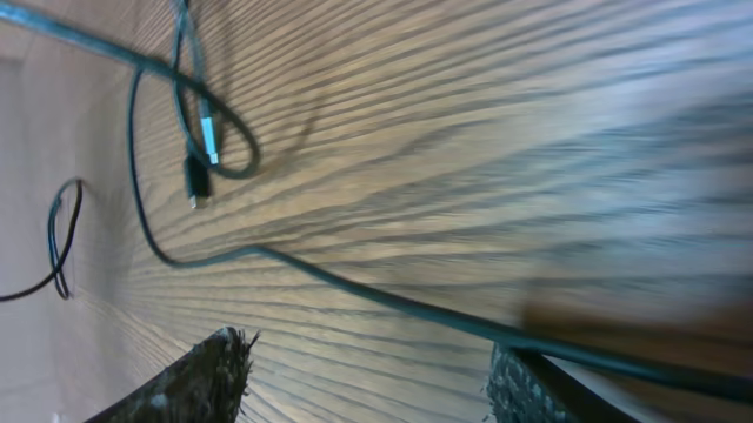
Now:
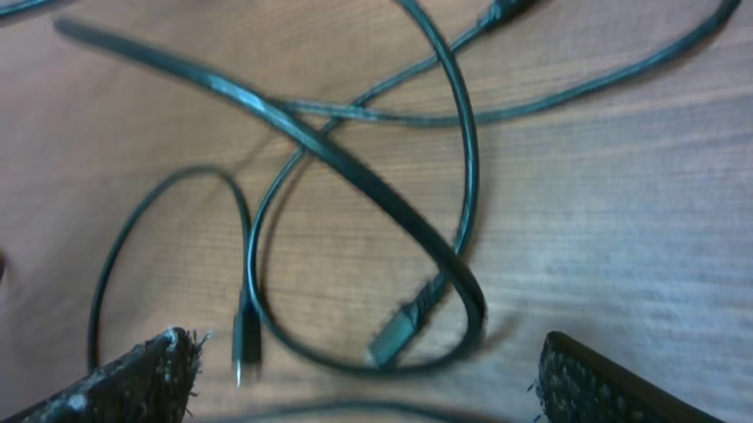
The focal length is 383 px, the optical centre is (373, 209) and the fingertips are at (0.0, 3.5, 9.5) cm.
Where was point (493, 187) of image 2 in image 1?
out of view
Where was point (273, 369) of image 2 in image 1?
[219, 194]
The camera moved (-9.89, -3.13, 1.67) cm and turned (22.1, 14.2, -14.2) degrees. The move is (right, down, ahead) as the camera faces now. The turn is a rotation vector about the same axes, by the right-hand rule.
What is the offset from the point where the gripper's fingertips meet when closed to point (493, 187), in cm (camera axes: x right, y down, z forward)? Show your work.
Match in image 1: out of view, so can't triangulate
Depth by eye: about 15.0 cm
Right of the camera = (x - centre x) * depth / focal length = (493 - 373) * 15.0 / 383 = 4.7 cm
Down from the camera = (y - centre y) * depth / focal length = (187 - 209) * 15.0 / 383 = -0.9 cm
From the fingertips = (right, down, depth) - fingertips = (4.7, -0.9, 15.0) - (0.0, 3.5, 9.5) = (4.7, -4.4, 5.5) cm
Between the fingers? no
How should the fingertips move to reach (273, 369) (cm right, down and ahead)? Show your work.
Match in image 1: (219, 194)
Lens distortion: small
Corrected for the turn = (219, 194) rotated by (-22.1, -14.2, 14.2) degrees = (74, 296)
Parallax in x = 74 - 273 = -199 px
Pixels from centre = 74 - 373 = -299 px
Depth = (focal length * move right - pixels from centre * move ahead) / parallax = (383 * (-9.89) - (-299) * 1.67) / (-199) = (-3787.87 - (-499.33)) / (-199) = -3288.54 / (-199) = 16.5 cm
Right of the camera = (x - centre x) * depth / focal length = (273 - 373) * 16.5 / 383 = -4.3 cm
Down from the camera = (y - centre y) * depth / focal length = (369 - 209) * 16.5 / 383 = 6.9 cm
From the fingertips = (right, down, depth) - fingertips = (-4.3, 6.9, 16.5) - (0.0, 3.5, 9.5) = (-4.3, 3.4, 7.0) cm
Between the fingers? no
